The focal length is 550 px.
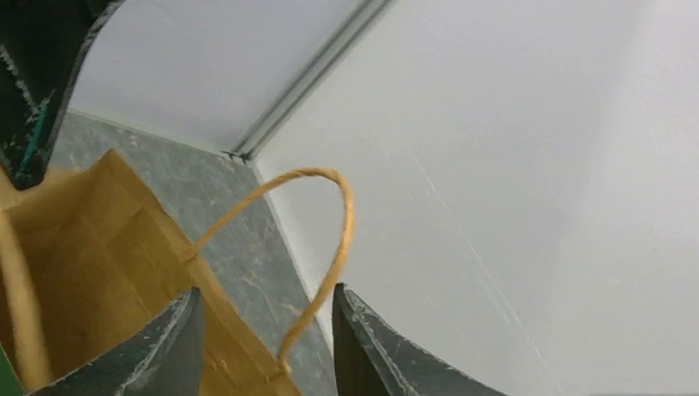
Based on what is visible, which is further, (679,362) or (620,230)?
(620,230)

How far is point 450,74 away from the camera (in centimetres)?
77.9

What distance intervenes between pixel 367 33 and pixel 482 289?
43.5 centimetres

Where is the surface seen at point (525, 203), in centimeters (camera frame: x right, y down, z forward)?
(20.2, 0.8, 67.8)

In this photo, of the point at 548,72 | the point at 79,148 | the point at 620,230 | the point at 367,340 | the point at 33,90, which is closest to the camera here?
the point at 367,340

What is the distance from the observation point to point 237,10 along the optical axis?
2.566 ft

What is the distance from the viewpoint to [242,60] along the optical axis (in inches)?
33.58

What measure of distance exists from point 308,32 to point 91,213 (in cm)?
63.6

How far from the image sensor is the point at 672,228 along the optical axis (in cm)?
58.8

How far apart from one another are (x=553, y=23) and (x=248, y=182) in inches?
18.93

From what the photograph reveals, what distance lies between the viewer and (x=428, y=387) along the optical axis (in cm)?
8.3

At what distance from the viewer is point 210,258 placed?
2.294 ft

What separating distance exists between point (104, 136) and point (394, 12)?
0.460m

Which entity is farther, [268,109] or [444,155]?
[268,109]

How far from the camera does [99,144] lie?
687mm

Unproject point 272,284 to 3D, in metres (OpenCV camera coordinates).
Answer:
(-0.109, 0.121, 0.762)

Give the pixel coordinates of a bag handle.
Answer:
(345,225)

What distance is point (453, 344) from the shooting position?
2.251 ft
